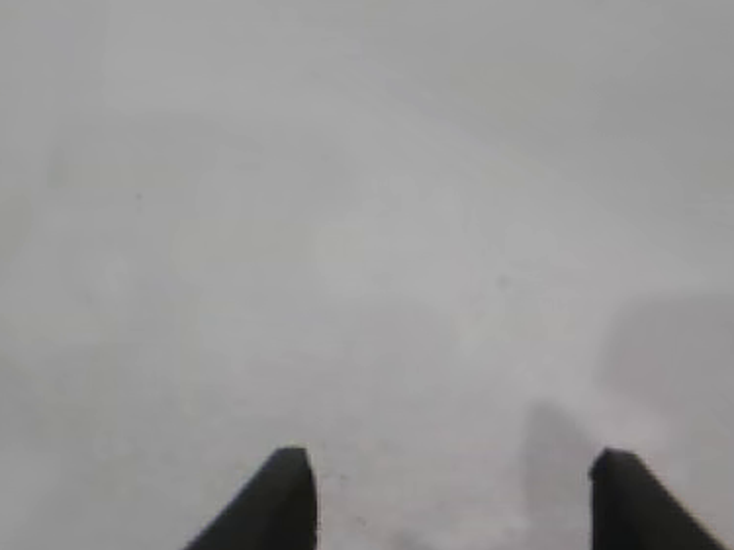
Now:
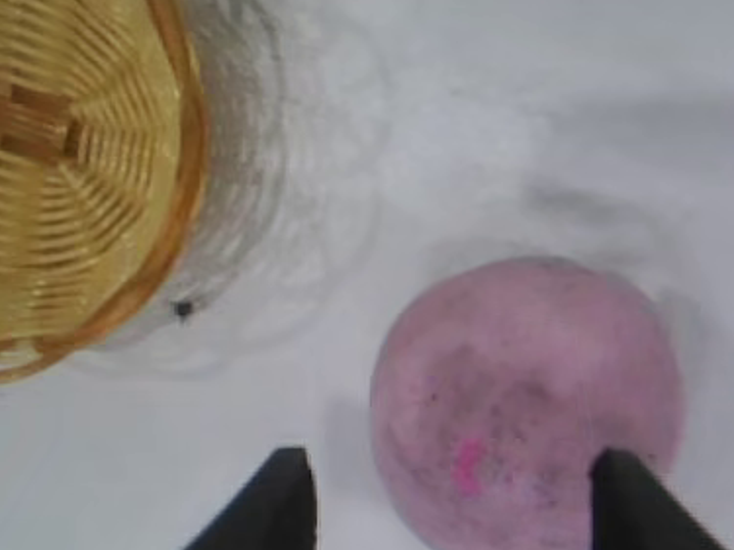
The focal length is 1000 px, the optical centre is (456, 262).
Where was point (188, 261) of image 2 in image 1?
out of view
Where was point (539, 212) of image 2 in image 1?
out of view
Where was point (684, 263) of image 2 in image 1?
out of view
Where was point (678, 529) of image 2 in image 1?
on the gripper
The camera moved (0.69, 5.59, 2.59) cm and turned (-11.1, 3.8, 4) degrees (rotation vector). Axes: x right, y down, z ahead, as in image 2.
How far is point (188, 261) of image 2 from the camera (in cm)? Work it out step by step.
In image 1: out of view, so can't triangulate
Depth ≈ 27.4 cm
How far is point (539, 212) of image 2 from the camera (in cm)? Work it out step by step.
In image 1: out of view, so can't triangulate
Depth ≈ 24.8 cm
